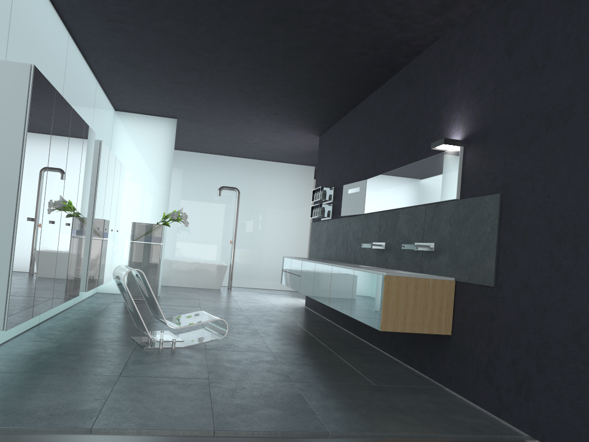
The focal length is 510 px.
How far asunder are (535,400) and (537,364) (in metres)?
0.26

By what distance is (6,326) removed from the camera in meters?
4.17

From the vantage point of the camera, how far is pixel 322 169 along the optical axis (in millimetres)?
10808

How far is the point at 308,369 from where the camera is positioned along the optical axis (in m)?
5.31

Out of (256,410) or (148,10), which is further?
(148,10)

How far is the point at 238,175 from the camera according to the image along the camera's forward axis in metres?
14.9

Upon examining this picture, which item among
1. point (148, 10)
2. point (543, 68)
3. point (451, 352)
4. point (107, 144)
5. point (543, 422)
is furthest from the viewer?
point (107, 144)

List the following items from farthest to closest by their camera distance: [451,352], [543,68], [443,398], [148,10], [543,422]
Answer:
[148,10] → [451,352] → [443,398] → [543,68] → [543,422]

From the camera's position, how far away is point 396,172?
21.9 feet

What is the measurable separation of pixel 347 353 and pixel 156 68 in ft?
16.6

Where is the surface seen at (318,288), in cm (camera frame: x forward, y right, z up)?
(728, 34, -80)

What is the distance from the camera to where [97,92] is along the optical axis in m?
8.72

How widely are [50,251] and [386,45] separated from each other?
4481 mm

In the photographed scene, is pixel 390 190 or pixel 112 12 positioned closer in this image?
pixel 112 12

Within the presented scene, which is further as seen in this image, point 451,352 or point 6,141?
point 451,352

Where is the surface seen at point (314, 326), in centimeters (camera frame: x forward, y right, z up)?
(843, 33, -155)

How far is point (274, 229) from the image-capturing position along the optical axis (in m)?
15.1

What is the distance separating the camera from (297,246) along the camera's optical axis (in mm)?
15182

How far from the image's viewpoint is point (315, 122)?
10.2 m

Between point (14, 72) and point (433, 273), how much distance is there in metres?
4.35

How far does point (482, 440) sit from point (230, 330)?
14.1 feet

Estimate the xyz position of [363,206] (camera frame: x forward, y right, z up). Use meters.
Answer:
(7.83, 1.06, 0.40)

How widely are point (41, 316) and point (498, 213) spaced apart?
5.63 metres
